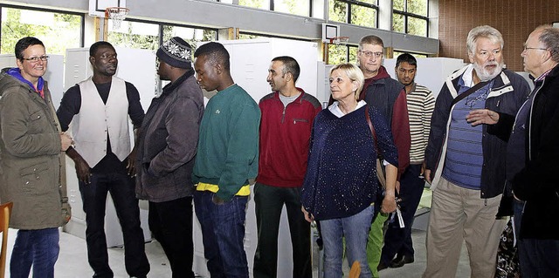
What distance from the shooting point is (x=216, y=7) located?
1078cm

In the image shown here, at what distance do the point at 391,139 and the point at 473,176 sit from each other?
50 centimetres

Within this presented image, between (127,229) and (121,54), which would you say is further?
(121,54)

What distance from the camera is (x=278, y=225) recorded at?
11.7 feet

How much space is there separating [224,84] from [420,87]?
224 cm

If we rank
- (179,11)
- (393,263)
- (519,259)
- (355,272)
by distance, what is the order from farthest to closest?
1. (179,11)
2. (393,263)
3. (519,259)
4. (355,272)

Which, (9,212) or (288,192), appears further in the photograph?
(288,192)

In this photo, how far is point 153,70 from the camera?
5.40m

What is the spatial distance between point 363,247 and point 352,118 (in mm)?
680

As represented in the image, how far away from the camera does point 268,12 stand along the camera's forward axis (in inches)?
465

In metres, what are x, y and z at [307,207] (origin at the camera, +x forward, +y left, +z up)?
(2.97, -0.15, -0.37)

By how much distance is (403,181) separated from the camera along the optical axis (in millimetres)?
4543

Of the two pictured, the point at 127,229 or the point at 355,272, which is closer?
the point at 355,272

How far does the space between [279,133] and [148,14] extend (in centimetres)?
686

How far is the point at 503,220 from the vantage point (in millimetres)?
3025

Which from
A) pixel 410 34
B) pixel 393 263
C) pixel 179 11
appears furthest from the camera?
pixel 410 34

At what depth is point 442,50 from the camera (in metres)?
17.2

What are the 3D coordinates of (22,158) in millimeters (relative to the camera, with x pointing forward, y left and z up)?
(2887, 1338, -100)

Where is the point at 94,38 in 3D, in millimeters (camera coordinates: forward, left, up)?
(9031, 3007, 1635)

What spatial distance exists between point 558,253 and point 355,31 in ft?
39.8

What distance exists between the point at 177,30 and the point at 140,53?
18.3ft

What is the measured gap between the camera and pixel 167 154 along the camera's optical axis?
3.04m

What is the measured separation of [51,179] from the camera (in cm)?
298
